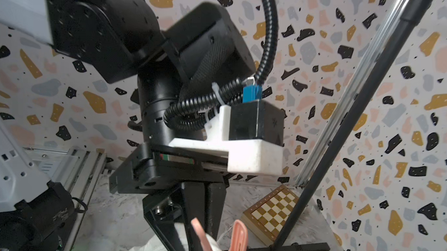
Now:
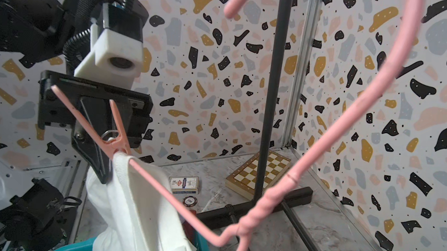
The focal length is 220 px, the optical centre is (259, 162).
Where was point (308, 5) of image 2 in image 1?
[360, 61]
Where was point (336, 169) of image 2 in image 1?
[354, 229]
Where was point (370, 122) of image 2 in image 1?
[405, 196]
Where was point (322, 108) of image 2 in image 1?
[351, 163]
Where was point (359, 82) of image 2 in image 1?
[401, 152]
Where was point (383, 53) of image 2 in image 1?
[435, 135]
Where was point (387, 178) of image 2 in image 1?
out of view
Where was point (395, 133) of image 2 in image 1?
[434, 217]
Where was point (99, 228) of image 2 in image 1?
[101, 242]
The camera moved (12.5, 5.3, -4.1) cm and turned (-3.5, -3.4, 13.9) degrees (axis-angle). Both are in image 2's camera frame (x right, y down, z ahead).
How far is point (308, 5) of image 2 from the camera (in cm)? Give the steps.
Same point in image 1: (360, 61)
Lens distortion: small, but non-square pixels can throw off triangulation
Depth by eye ≈ 72.9 cm
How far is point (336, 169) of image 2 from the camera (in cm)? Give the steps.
Same point in image 1: (354, 229)
Lens distortion: small, but non-square pixels can throw off triangulation
Depth by eye ≈ 75.0 cm
